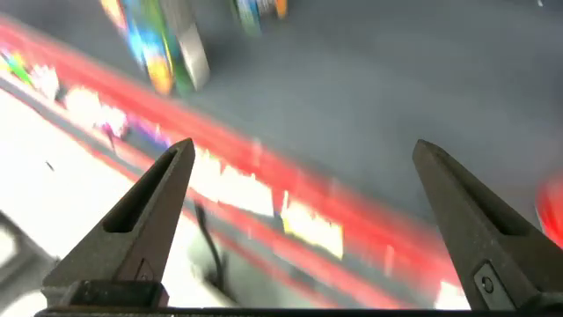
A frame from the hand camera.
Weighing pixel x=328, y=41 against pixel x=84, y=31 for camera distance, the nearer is pixel x=328, y=41.
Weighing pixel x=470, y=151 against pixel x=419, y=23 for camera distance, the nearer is pixel x=470, y=151.
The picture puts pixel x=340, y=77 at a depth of 10 inches.
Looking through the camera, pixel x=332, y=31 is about 11 inches away.
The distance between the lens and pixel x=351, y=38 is 11 inches.
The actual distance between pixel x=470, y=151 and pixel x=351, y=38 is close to 6 inches.
